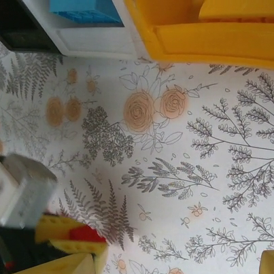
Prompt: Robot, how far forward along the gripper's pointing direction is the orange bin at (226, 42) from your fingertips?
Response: Projected onto the approach axis, the distance from the fingertips to the orange bin at (226, 42) comes to 0.109 m.

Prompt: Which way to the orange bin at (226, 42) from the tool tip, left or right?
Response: Relative to the end effector, the orange bin at (226, 42) falls on the right.

